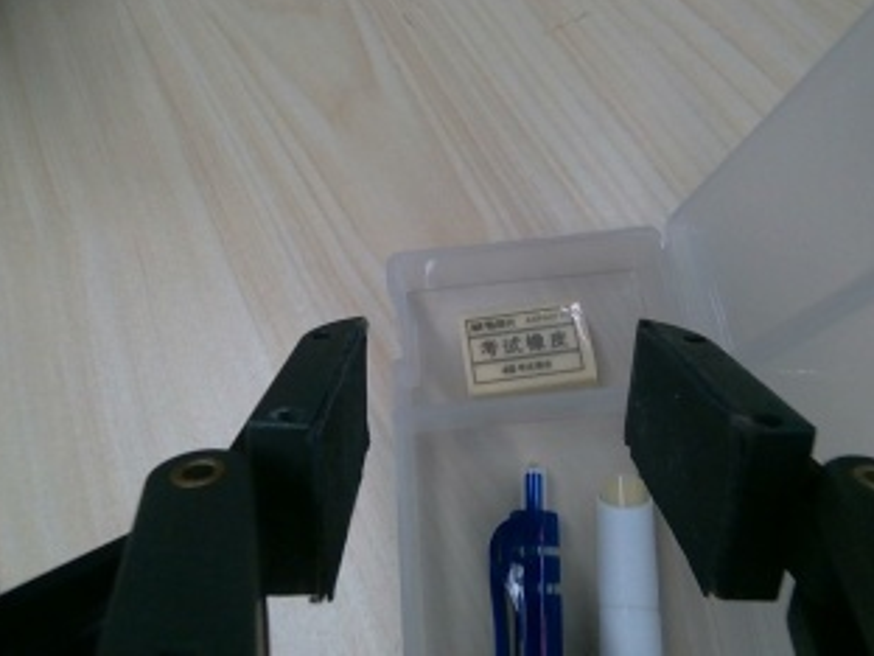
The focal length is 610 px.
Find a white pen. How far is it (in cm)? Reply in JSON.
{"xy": [628, 573], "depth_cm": 13.1}
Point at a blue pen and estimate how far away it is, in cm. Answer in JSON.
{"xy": [528, 559], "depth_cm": 13.5}
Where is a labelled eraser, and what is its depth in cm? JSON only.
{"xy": [528, 351], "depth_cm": 15.4}
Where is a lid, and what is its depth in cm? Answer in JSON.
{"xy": [855, 222], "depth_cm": 10.0}
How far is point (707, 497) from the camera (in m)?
0.076
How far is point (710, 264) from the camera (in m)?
0.143
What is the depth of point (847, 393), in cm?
10.5
